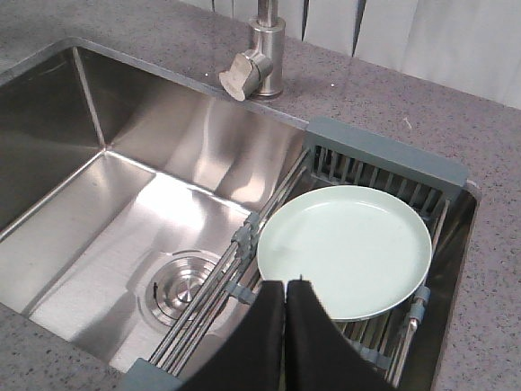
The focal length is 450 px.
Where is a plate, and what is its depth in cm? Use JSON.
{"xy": [354, 240], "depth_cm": 49.4}
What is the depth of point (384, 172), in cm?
52.5
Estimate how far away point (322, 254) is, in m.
0.49
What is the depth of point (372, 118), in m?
0.56
